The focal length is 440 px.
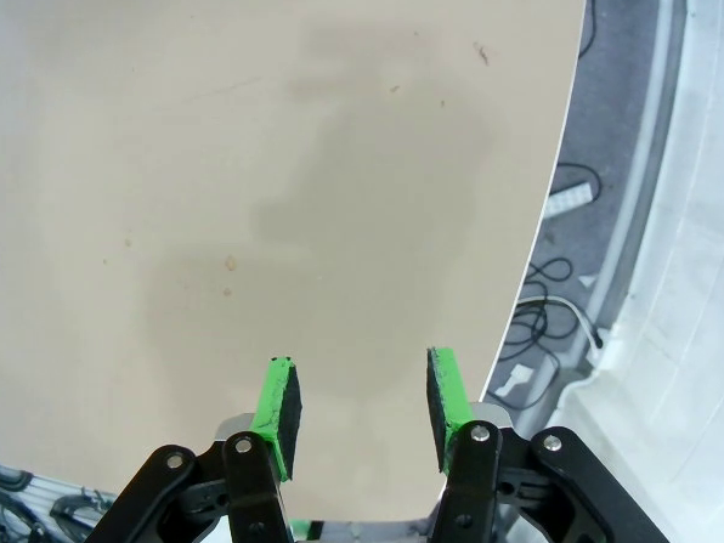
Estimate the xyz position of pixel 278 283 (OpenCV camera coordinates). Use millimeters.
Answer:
(-60, 9, 314)

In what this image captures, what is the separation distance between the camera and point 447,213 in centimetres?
30.9

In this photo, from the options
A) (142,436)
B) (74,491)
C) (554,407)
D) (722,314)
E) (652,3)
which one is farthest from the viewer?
(554,407)

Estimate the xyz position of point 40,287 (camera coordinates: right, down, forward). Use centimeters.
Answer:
(-25.8, 1.2, 28.7)

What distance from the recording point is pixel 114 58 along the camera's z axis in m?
0.23

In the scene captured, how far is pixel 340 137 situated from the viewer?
27.9 centimetres

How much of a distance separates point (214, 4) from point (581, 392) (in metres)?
1.65

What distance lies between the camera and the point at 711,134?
967 millimetres

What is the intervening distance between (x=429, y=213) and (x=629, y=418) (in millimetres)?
1306

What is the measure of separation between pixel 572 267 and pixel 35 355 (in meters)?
1.42

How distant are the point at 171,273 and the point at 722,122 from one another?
1.41 meters

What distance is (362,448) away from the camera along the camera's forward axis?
39.0 cm

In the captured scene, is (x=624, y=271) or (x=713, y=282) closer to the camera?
(x=713, y=282)

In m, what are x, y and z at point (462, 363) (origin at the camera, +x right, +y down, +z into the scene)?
(0.086, 0.079, 0.365)

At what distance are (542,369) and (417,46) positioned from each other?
57.28 inches

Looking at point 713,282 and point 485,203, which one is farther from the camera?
point 713,282

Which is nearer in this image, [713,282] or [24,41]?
[24,41]

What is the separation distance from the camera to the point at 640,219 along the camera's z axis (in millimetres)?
1259

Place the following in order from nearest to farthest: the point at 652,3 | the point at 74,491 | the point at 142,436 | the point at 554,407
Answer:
the point at 142,436, the point at 74,491, the point at 652,3, the point at 554,407

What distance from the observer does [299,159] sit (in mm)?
281

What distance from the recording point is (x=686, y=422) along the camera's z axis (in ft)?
3.10

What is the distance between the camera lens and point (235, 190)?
0.28 meters

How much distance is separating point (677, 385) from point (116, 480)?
1.35 m
